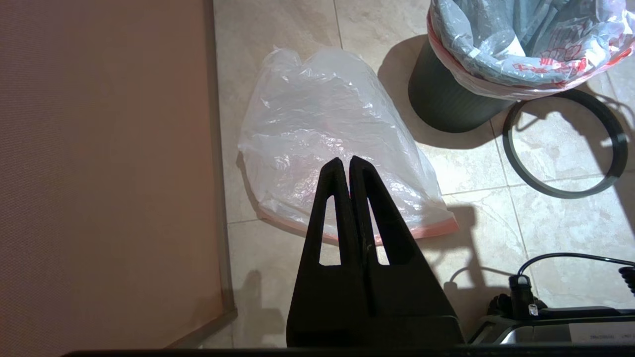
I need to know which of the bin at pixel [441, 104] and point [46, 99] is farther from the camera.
The bin at pixel [441, 104].

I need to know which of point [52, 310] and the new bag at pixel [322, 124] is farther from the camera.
The new bag at pixel [322, 124].

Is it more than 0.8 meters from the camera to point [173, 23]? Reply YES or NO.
NO.

